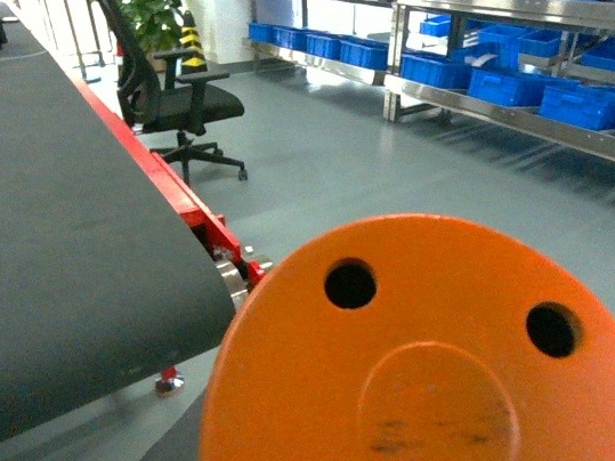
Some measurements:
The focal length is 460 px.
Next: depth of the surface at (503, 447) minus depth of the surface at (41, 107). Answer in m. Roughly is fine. Approximately -0.90 meters.
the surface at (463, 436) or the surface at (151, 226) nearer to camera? The surface at (463, 436) is nearer the lens.
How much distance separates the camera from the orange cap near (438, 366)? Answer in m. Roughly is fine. I'd say 0.07 meters.
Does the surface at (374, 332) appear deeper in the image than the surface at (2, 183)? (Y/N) N
